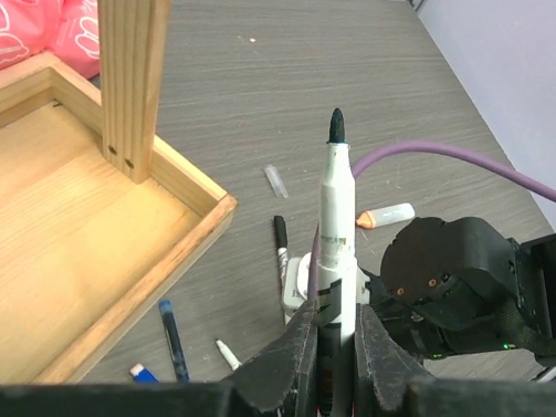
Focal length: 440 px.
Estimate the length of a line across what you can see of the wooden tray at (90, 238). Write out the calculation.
Actual size: about 24.6 cm
Edges: (111, 27), (111, 346)
Size in the image = 346 - 27 = 319 px
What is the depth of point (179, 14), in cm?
58.0
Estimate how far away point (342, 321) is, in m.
0.111
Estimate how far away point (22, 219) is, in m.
0.388
